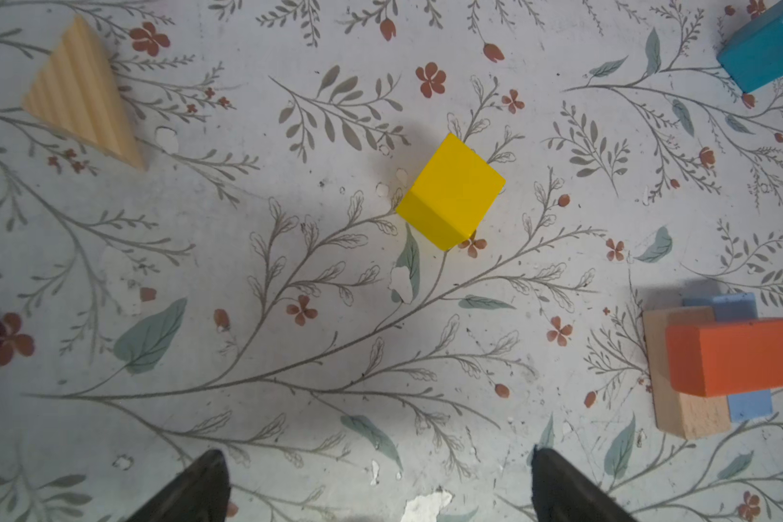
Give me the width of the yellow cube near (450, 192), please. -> 3.0 centimetres
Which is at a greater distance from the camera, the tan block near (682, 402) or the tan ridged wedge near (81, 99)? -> The tan block
